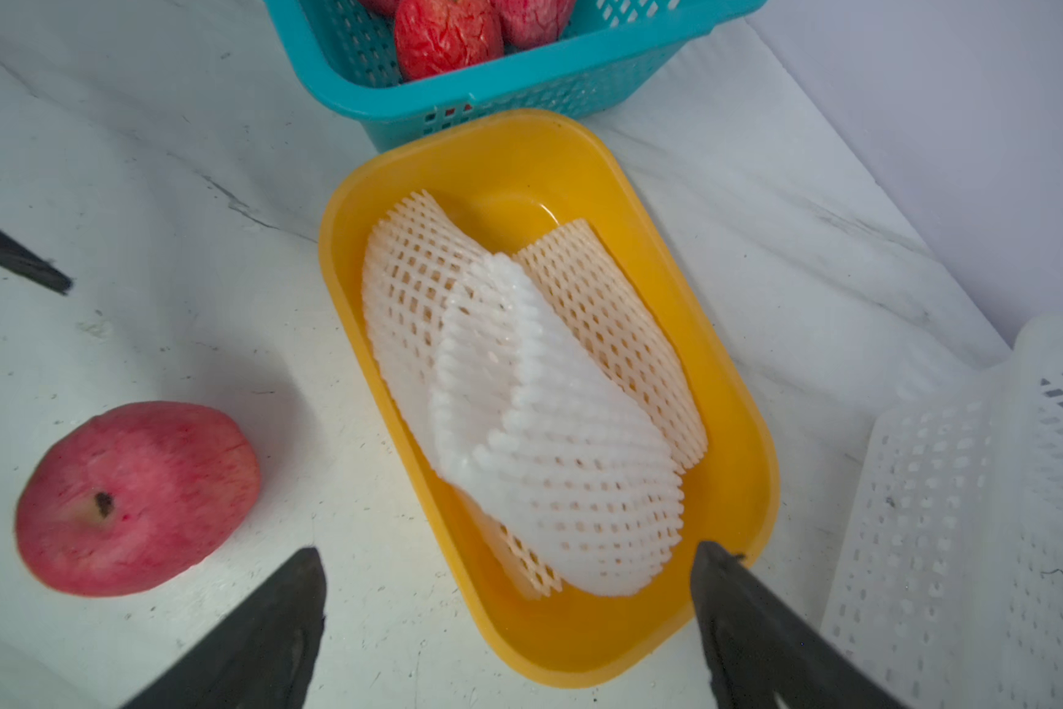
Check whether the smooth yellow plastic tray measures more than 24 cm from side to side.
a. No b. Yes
a
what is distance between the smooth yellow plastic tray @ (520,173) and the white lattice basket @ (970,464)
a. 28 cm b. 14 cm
a
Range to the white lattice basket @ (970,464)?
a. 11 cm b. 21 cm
b
